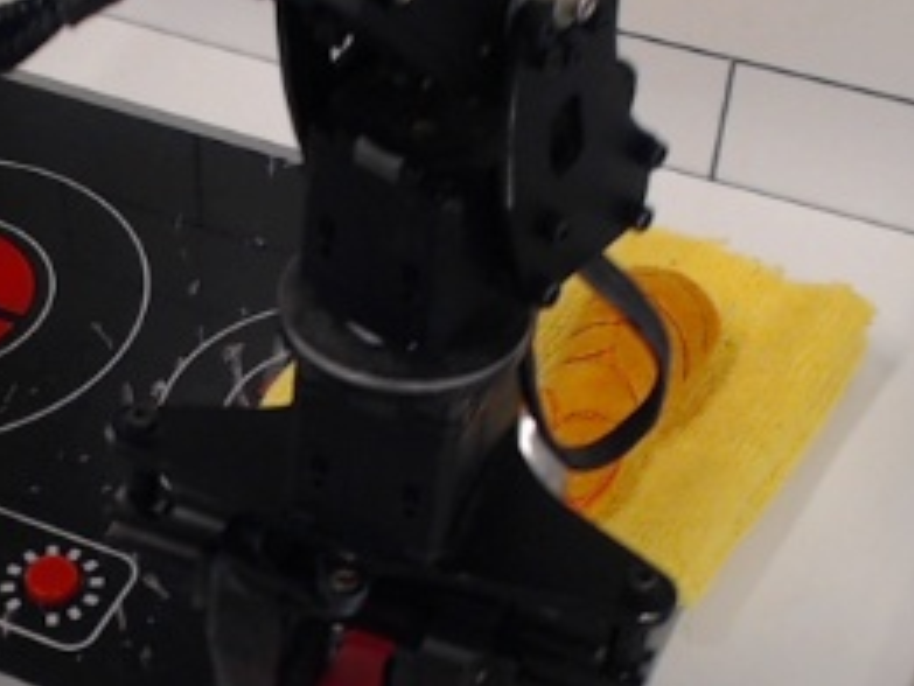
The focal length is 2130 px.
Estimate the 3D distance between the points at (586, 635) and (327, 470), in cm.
5.7
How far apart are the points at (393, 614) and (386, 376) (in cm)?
6.8
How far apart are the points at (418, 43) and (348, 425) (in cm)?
9.0
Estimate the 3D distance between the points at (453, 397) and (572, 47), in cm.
6.1
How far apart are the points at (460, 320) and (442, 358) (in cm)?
0.7
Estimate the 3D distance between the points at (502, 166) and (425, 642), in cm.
11.3
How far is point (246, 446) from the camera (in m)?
0.37
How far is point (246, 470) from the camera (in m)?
0.37
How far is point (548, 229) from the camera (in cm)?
30.6
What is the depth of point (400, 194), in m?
0.30
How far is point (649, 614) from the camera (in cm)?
34.8
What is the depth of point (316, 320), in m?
0.33
